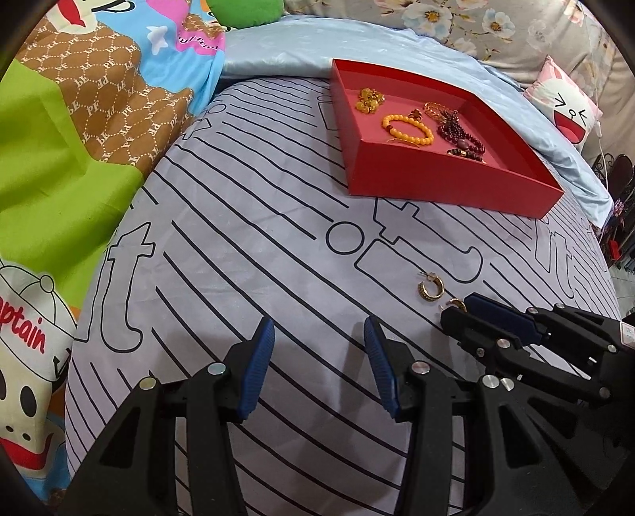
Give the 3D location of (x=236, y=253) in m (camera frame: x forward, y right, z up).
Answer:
(0.149, -0.051, 0.003)

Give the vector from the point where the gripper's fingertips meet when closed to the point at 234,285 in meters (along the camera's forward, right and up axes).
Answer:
(0.007, -0.049, 0.019)

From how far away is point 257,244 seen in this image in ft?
0.50

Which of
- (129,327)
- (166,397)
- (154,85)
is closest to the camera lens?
(166,397)

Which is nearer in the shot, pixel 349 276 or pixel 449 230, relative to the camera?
pixel 349 276

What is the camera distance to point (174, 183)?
175mm

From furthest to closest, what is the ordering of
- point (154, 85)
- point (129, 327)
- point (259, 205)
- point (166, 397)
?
point (154, 85) → point (259, 205) → point (129, 327) → point (166, 397)

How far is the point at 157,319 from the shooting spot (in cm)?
12.1

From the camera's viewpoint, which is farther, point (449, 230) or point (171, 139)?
point (171, 139)

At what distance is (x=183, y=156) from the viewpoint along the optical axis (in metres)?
0.19

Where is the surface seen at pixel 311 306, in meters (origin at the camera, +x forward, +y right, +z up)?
(0.136, -0.004, -0.027)

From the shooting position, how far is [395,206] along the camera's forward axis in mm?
181

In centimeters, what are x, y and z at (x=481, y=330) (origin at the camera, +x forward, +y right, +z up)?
(10.4, 8.7, -3.9)

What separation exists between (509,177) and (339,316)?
17.8 centimetres

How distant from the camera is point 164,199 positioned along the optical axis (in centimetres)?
16.6

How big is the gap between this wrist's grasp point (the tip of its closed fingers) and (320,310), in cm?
0.7

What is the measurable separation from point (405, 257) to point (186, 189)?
0.17m

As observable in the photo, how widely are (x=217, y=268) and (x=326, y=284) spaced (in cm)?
6.7

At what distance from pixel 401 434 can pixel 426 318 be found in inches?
2.84

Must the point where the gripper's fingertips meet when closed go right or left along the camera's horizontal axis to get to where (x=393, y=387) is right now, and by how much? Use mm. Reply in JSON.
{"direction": "right", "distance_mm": 26}

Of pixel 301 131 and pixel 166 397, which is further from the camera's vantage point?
pixel 301 131

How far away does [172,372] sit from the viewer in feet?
0.35

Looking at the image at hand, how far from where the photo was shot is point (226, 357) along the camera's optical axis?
0.285 feet

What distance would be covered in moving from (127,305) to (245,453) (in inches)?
4.53

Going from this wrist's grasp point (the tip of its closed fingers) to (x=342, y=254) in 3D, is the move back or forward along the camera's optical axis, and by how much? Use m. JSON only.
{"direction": "forward", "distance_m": 0.024}

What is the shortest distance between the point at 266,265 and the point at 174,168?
0.14 metres

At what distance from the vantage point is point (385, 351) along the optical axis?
90 millimetres
